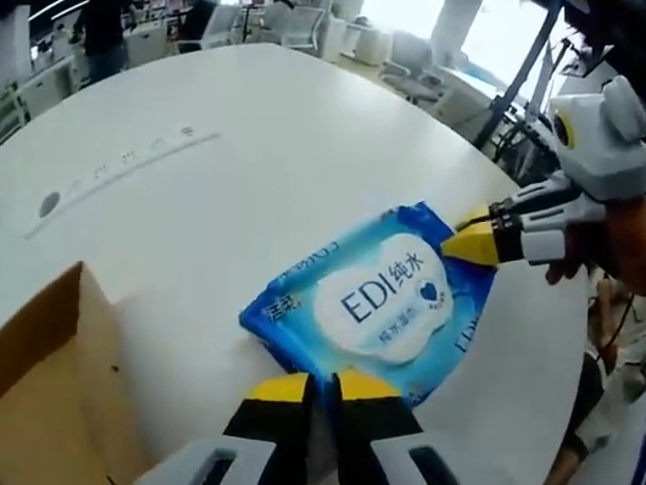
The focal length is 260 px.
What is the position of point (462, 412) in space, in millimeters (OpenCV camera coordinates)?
(110, 131, 147)

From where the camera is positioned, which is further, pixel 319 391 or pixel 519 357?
pixel 519 357

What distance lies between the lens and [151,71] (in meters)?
0.458

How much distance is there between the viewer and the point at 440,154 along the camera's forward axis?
1.246ft

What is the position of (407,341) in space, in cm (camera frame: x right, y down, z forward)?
(5.1, 5.9, 14.0)

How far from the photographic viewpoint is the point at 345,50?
3574 mm

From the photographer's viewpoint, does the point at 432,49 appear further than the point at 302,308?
Yes

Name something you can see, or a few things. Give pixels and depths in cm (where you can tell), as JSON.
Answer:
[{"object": "brown cardboard shoe box", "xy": [35, 419]}, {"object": "white table", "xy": [290, 139], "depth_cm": 30.7}]

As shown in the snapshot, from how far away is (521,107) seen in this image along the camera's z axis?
495 mm

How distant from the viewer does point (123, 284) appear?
0.155 meters

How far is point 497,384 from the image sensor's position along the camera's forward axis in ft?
0.537

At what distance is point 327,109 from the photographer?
387 mm

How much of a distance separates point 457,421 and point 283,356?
0.485 feet

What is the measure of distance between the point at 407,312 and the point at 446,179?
0.258 metres

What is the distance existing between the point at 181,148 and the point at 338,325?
27.3 cm

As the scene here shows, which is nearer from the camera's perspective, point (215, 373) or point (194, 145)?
point (215, 373)

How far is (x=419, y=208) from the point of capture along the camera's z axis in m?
0.214

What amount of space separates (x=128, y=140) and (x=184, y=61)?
1.530 feet
